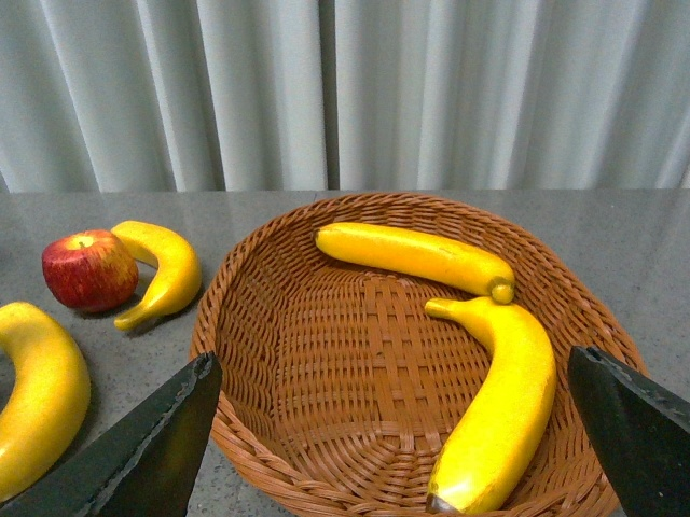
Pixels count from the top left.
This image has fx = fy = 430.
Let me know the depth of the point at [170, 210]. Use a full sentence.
The point at [170, 210] has a depth from the camera of 58.2 cm.
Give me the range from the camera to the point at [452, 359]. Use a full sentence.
The distance from the camera to the point at [452, 359] is 30.7 cm.
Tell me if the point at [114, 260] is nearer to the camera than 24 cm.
No
